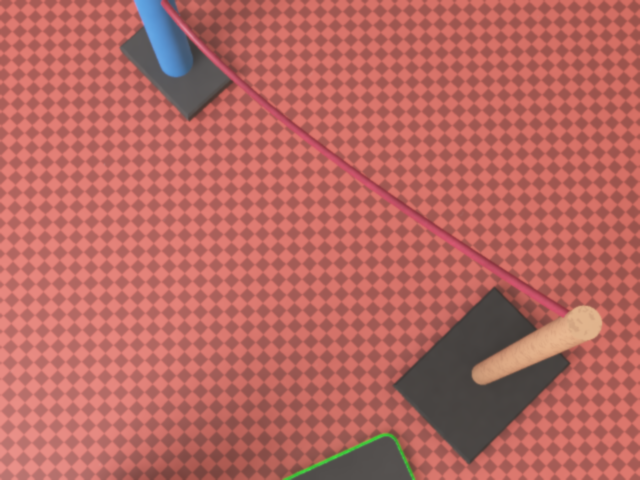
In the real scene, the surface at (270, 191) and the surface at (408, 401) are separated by 208 millimeters, point to point.
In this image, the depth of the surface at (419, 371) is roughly 936 millimeters.
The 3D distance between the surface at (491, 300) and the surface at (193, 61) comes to 317 millimeters.
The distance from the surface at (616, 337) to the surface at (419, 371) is 166 millimeters.
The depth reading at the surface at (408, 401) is 936 millimeters.
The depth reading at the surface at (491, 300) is 946 millimeters.
